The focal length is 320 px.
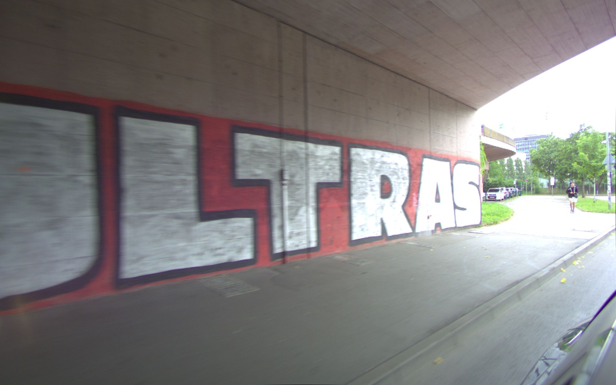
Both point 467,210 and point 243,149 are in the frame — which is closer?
point 243,149

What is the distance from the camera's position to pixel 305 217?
6.48 m

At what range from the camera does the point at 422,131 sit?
953cm

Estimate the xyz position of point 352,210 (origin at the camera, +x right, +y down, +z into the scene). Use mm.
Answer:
(1118, 489, 7375)

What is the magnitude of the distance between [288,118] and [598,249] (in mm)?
8427

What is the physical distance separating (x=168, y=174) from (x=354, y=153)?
4254 millimetres

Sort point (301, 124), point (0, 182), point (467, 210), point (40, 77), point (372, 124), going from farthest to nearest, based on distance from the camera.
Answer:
point (467, 210)
point (372, 124)
point (301, 124)
point (40, 77)
point (0, 182)

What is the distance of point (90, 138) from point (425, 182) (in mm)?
8455

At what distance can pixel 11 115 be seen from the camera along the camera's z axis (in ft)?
11.9

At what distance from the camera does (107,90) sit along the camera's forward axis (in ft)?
14.0

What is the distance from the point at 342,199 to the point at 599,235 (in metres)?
8.31

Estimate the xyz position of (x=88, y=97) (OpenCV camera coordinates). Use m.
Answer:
(-2.77, -1.13, 4.10)

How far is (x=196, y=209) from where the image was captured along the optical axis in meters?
5.05

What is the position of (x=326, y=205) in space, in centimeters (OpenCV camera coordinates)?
(49, 34, 686)

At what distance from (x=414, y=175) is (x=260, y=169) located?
527 cm

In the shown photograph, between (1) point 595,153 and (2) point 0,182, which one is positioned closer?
(2) point 0,182

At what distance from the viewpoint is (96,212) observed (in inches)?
163

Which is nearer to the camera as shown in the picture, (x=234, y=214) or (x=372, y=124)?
(x=234, y=214)

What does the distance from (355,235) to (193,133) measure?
4255 mm

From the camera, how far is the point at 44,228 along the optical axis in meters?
3.80

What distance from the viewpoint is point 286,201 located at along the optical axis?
6.09m

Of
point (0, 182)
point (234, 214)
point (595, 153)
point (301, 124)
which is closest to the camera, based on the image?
point (0, 182)

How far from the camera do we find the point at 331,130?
7.02 meters
